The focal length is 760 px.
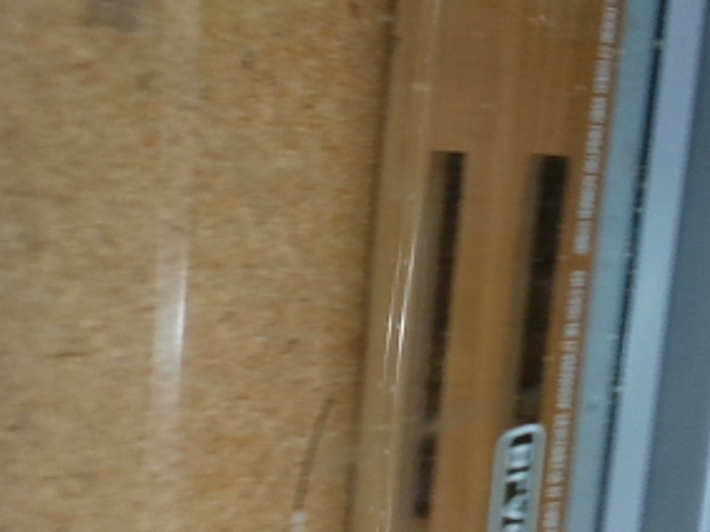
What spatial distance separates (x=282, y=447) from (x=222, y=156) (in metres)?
0.069

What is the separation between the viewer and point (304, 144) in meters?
0.167

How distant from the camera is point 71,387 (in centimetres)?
13.2

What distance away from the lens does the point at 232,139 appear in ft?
0.497

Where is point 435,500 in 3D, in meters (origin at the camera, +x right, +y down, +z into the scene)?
(0.019, 0.055, 0.183)

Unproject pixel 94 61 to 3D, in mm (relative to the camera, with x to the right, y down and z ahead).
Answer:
(-43, -34, 127)

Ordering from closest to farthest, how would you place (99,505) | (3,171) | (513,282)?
(3,171), (99,505), (513,282)

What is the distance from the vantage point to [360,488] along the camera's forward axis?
0.198 m

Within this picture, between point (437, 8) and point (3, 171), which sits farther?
point (437, 8)

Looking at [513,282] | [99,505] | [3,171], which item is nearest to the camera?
[3,171]

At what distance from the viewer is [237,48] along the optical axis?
149 millimetres

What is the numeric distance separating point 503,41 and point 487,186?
0.032m

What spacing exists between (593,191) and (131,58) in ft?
0.272

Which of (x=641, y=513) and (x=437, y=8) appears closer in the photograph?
(x=641, y=513)

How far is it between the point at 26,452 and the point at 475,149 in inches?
4.28

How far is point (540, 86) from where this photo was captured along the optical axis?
0.161 meters

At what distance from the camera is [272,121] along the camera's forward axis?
15.9cm

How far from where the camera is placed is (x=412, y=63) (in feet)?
0.598

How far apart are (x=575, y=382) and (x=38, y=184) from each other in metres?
0.097

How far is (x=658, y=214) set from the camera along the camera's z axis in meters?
0.143

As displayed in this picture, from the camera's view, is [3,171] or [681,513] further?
[681,513]

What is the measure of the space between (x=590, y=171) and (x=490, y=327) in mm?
51

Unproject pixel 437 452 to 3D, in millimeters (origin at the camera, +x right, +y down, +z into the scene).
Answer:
(19, 44, 182)
